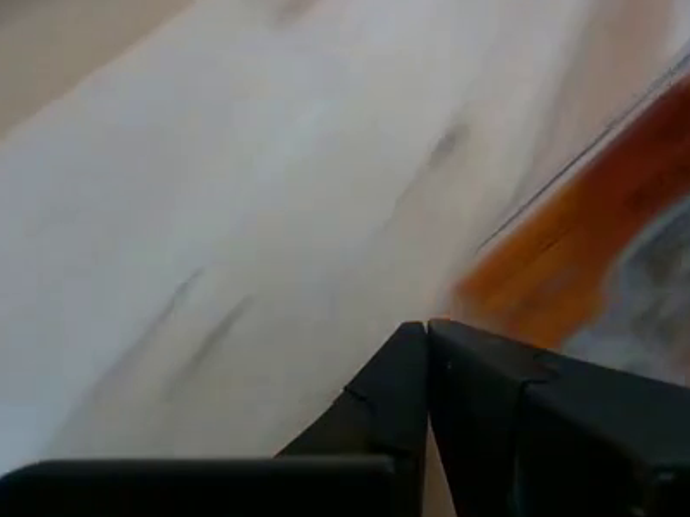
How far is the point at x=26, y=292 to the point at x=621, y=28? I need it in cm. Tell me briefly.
About 24.6 cm apart.
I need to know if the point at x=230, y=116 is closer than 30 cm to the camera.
yes
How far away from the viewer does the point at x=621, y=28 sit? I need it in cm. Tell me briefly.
Its depth is about 23.5 cm.
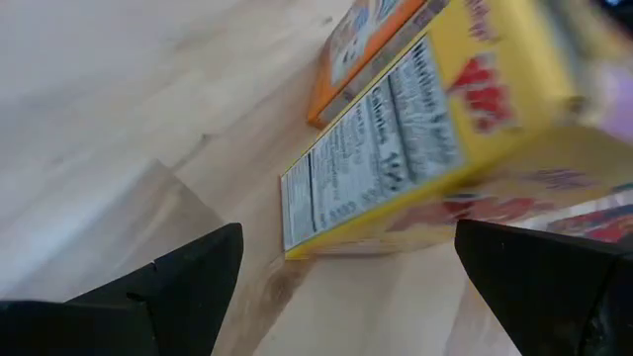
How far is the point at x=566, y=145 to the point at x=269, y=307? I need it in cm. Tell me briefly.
About 11.9 cm apart.
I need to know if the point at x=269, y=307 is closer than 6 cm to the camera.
no
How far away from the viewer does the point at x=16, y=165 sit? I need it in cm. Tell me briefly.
Its depth is about 11.2 cm.
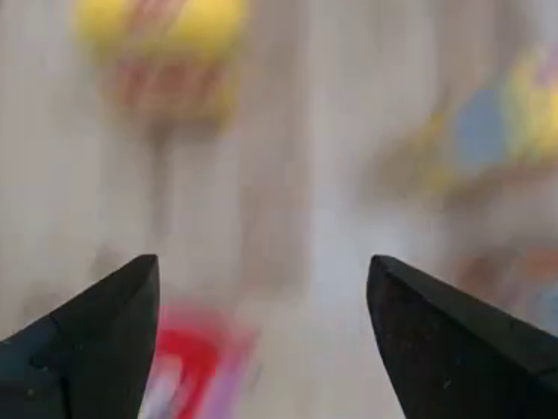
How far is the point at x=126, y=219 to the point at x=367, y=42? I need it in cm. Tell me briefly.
About 20.3 cm apart.
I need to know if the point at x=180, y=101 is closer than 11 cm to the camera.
no
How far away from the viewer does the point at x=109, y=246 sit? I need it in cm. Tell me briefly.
Its depth is about 29.2 cm.
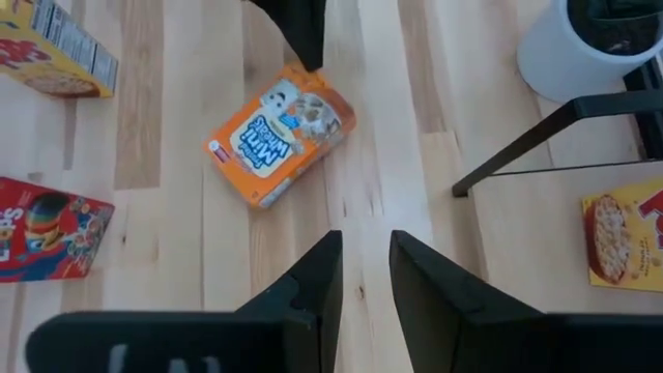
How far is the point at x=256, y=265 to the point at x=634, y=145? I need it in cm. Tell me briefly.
About 40.1 cm apart.
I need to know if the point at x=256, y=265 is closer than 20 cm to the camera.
no
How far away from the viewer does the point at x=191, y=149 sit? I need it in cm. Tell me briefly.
Its depth is about 34.3 cm.
